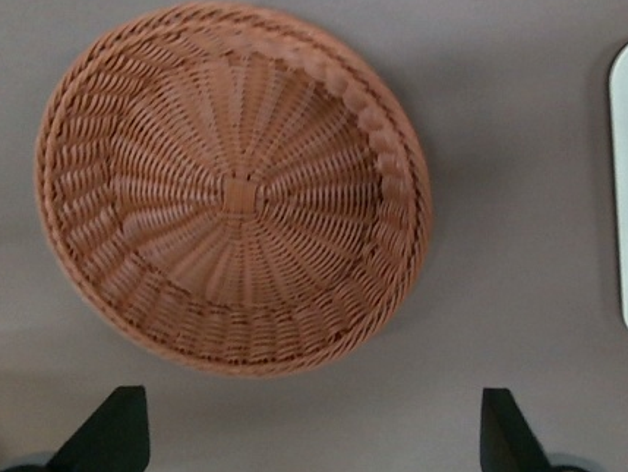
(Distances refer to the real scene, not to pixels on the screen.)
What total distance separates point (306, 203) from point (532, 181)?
0.598ft

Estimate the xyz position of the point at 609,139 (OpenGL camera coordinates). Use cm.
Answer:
(23.1, 7.5, -42.2)

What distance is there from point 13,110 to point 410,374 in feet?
1.334

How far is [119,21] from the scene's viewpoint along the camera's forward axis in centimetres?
43.0

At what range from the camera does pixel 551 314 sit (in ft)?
1.606

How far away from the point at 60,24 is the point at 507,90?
1.119 feet

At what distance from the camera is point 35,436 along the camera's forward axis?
610 millimetres

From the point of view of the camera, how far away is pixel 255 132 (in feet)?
1.418

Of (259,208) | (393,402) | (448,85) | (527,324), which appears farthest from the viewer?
(393,402)

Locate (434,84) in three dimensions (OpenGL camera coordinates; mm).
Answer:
(91, 115, -421)

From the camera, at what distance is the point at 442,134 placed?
43.6cm

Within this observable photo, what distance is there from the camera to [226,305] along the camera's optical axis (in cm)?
50.9

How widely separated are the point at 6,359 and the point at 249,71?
1.236ft

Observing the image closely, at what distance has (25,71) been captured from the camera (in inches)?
17.90

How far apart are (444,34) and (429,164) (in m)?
0.100

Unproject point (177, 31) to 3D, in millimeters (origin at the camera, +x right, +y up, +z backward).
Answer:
(-89, 135, -377)

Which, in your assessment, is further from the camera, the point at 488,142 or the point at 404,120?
the point at 488,142

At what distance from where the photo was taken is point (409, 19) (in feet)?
1.329

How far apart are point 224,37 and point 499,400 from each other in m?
0.330

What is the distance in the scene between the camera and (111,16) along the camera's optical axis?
430 mm

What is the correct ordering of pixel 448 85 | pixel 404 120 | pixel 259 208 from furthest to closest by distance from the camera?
1. pixel 259 208
2. pixel 448 85
3. pixel 404 120

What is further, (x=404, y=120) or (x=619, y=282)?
(x=619, y=282)
